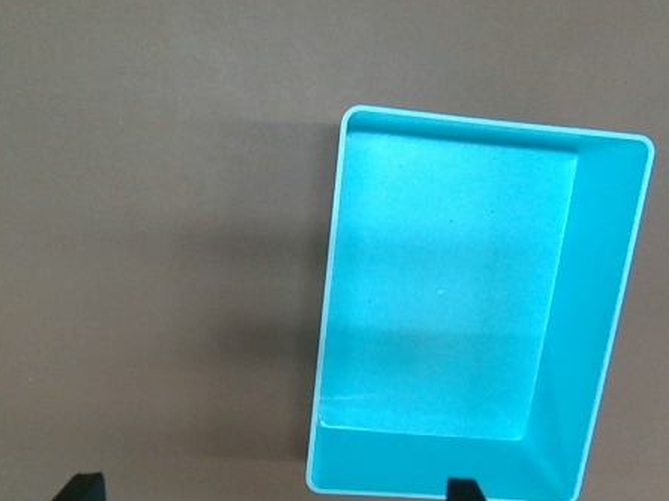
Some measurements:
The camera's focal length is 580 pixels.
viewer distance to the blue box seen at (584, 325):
51.0 cm
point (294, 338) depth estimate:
56.1 cm
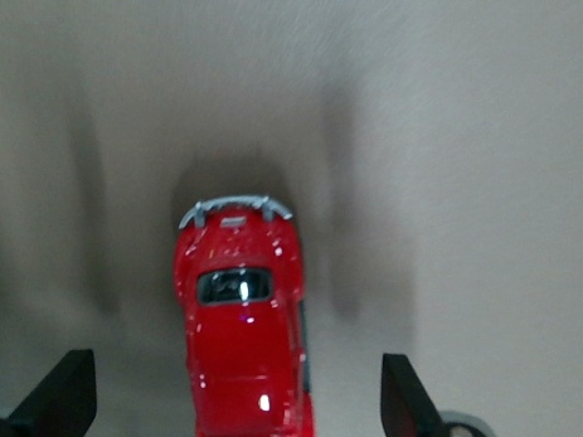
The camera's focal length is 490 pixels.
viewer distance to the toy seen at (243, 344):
14.6 cm
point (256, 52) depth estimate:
16.0 cm
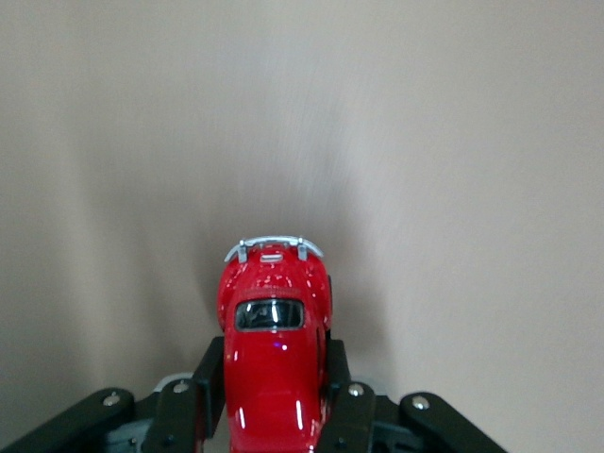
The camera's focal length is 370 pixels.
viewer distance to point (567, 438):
18.5 cm
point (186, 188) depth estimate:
17.7 cm
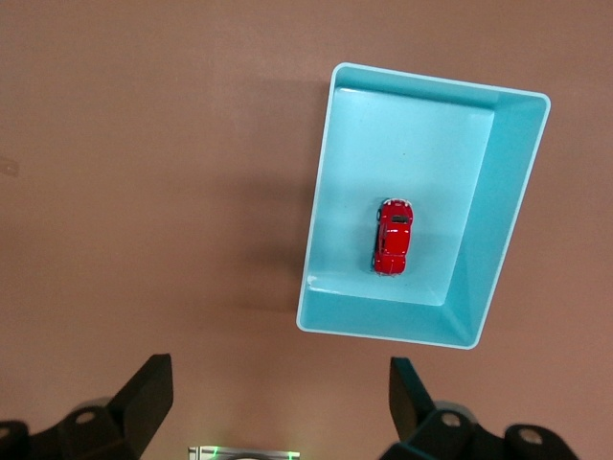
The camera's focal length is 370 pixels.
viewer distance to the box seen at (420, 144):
50.5 cm
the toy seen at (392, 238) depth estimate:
49.7 cm
